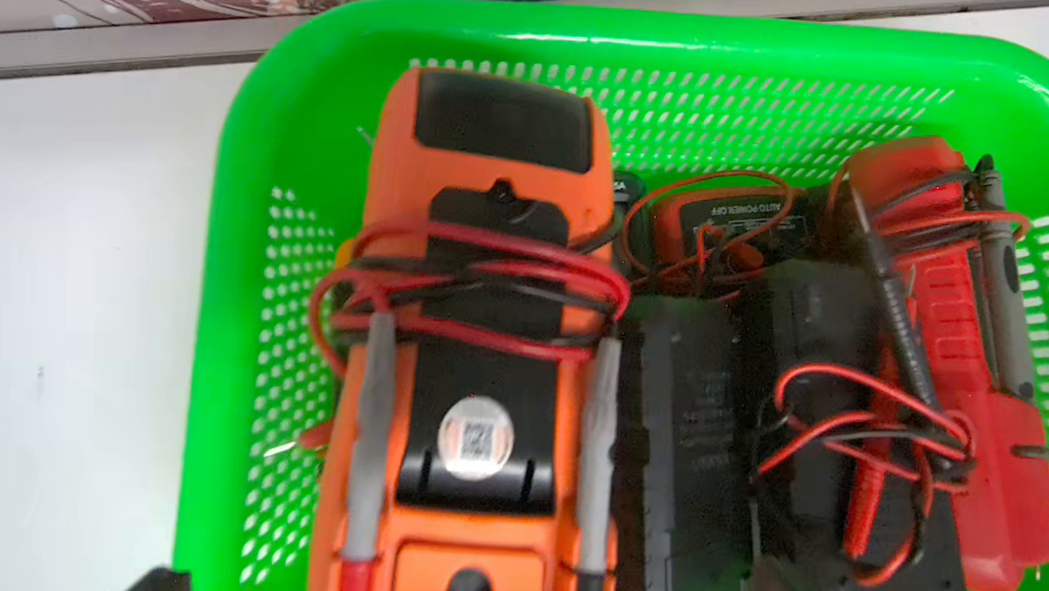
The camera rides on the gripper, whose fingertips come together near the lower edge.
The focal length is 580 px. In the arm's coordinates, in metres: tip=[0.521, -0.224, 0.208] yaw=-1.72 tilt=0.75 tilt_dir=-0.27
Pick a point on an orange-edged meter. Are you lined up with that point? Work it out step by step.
Orange-edged meter: pixel (461, 557)
Spot straight below the gripper: (446, 531)
Error right in the image ≈ 0.004 m
Error up in the image ≈ -0.005 m
Image right, in the arm's axes = (cos(yaw), sin(yaw)) = (cos(-1.72), sin(-1.72)) = (-0.149, -0.989)
Image up, in the arm's axes = (-sin(yaw), cos(yaw)) = (0.989, -0.149)
Move = error right × image right + error up × image up = 0.004 × (-0.149, -0.989) + (-0.005) × (0.989, -0.149) = (-0.006, -0.003) m
Goal = tip + move = (0.521, -0.224) + (-0.006, -0.003) = (0.515, -0.227) m
Distance to move = √((-0.006)² + (-0.003)²) = 0.007 m
Lined up (within 0.02 m)? 0.007 < 0.02, so yes
